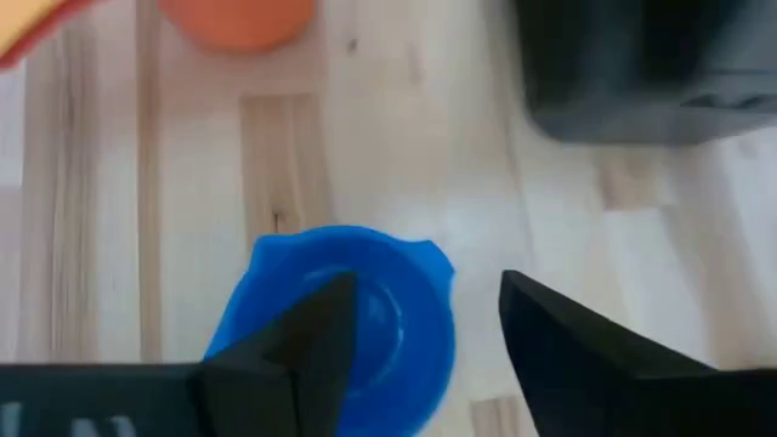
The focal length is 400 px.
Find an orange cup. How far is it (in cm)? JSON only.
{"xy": [231, 24], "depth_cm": 16.7}
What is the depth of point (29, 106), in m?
0.16
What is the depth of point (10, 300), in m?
0.15
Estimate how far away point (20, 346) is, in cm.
15.1
